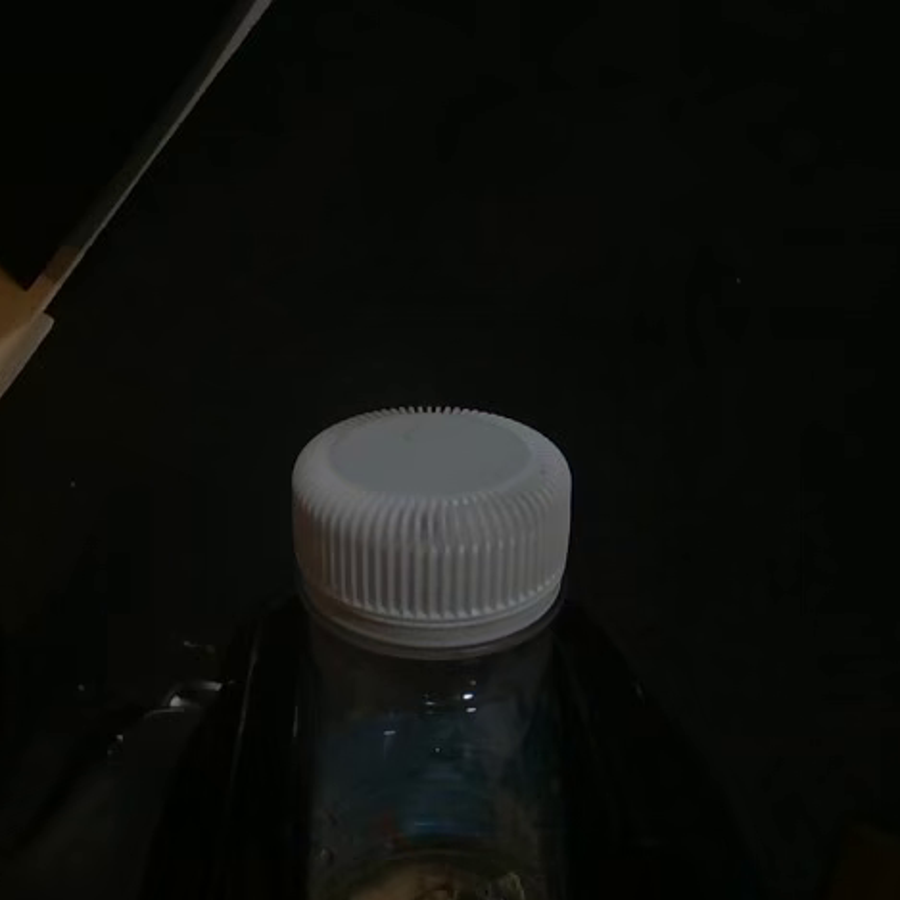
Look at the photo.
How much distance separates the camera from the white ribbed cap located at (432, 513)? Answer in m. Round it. 0.07 meters
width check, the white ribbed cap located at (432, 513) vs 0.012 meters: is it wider yes
